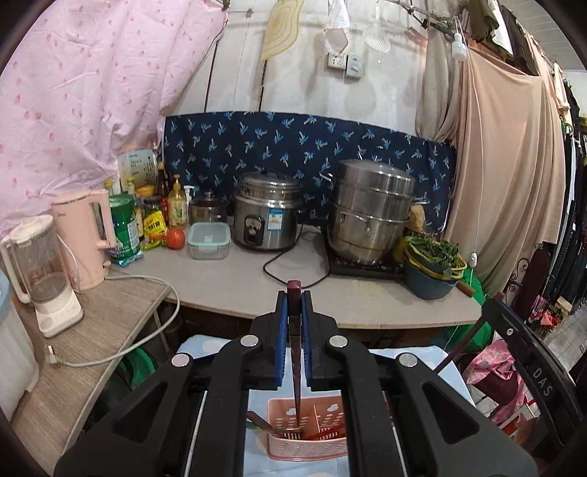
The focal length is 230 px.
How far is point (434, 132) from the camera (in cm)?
87.5
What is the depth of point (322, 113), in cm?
95.2
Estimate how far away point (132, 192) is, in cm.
64.8
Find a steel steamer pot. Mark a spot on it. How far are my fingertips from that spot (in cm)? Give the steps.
Where the fingertips would meet: at (293, 296), depth: about 13.1 cm
Steel steamer pot: at (268, 199), depth: about 72.7 cm
Forward = object depth - fingertip depth = 72.7 - 13.1 = 59.6 cm
Right of the fingertips: about -8.6 cm
Down from the fingertips: about -16.1 cm
Straight-line distance = sqrt(forward^2 + right^2 + down^2) = sqrt(59.6^2 + (-8.6)^2 + (-16.1)^2) = 62.3 cm
